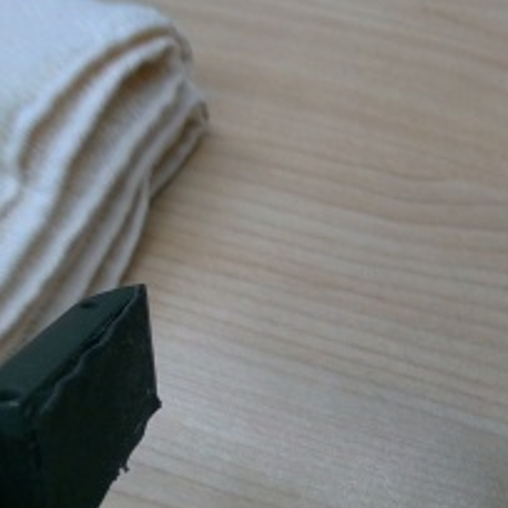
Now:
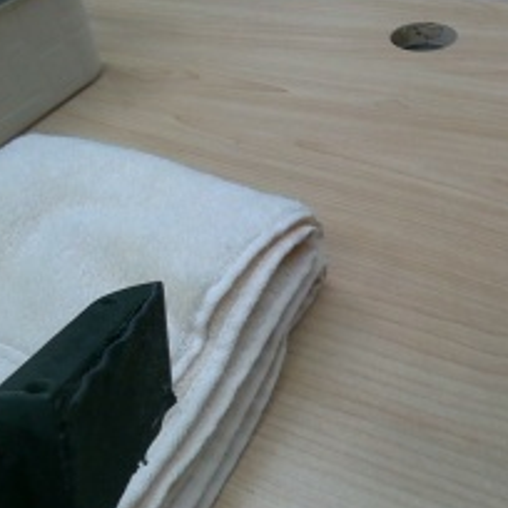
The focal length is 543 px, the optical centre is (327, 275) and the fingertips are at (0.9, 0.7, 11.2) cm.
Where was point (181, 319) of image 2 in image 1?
out of view
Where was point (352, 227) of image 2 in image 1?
[246, 66]
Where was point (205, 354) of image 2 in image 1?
[23, 200]
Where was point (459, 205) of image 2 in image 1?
[376, 37]
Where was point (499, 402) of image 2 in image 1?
[412, 254]
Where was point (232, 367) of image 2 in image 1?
[62, 216]
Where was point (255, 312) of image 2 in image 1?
[91, 146]
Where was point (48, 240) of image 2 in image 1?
out of view
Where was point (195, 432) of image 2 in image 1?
[10, 299]
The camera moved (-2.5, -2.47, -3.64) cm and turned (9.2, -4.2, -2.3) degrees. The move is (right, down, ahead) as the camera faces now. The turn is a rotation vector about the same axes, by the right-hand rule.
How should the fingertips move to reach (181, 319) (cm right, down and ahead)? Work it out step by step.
In image 1: out of view, so can't triangulate
Estimated depth ≈ 17.6 cm
Right of the camera = (x - centre x) · depth / focal length = (181 - 327) · 17.6 / 543 = -4.7 cm
Down from the camera = (y - centre y) · depth / focal length = (319 - 275) · 17.6 / 543 = 1.4 cm
From the fingertips = (right, down, depth) - fingertips = (-4.7, 1.4, 17.6) - (0.9, 0.7, 11.2) = (-5.6, 0.7, 6.4) cm
Between the fingers? no
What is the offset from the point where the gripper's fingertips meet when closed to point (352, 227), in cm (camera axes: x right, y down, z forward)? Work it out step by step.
In image 1: (246, 66)
Lens distortion: small
With the camera's turn undone = (246, 66) rotated by (-9.2, 4.2, 2.3) degrees = (295, 160)
Parallax in y = 160 - 227 = -67 px
Pixels from centre = 160 - 275 = -115 px
Depth = (focal length · move down - pixels from centre · move ahead) / parallax = (543 · (-2.47) - (-115) · (-3.64)) / (-67) = (-1341.21 - 418.6) / (-67) = -1759.81 / (-67) = 26.3 cm
Right of the camera = (x - centre x) · depth / focal length = (352 - 327) · 26.3 / 543 = 1.2 cm
Down from the camera = (y - centre y) · depth / focal length = (227 - 275) · 26.3 / 543 = -2.3 cm
From the fingertips = (right, down, depth) - fingertips = (1.2, -2.3, 26.3) - (0.9, 0.7, 11.2) = (0.3, -3.0, 15.1) cm
Between the fingers? no
